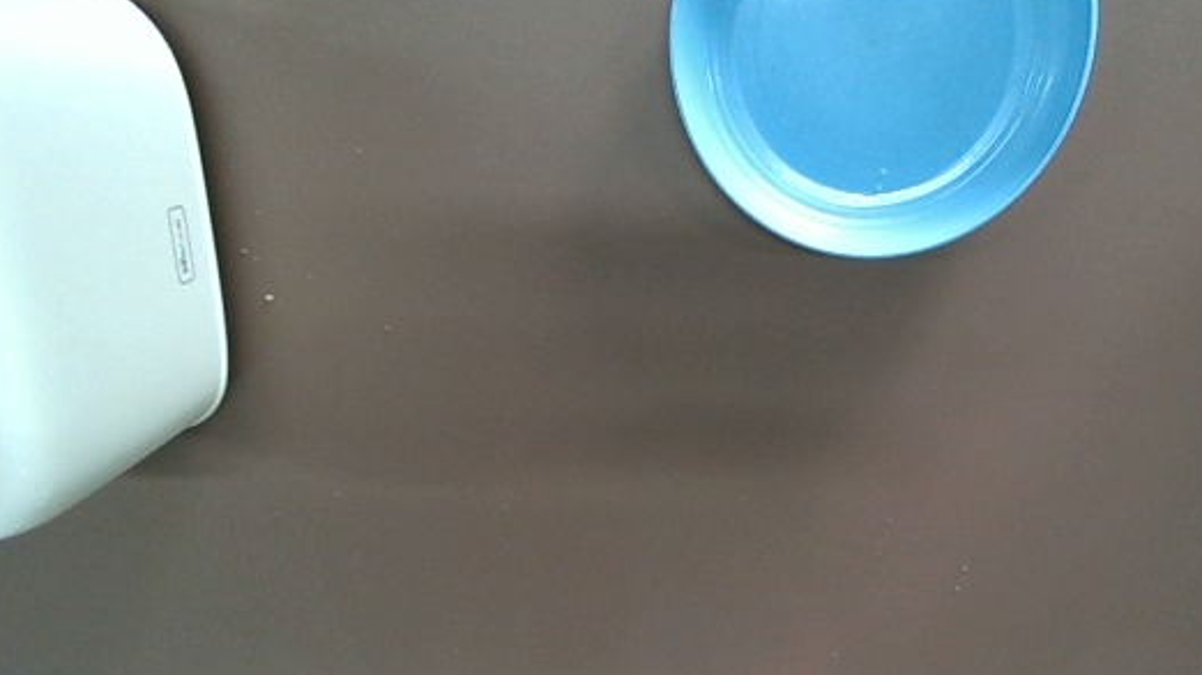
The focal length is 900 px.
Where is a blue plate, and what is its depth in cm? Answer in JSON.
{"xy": [883, 65], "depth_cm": 43.5}
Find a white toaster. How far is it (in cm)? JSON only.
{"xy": [72, 238], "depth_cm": 36.3}
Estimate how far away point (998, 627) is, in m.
0.586
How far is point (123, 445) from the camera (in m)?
0.419
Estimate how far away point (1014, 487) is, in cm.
54.2
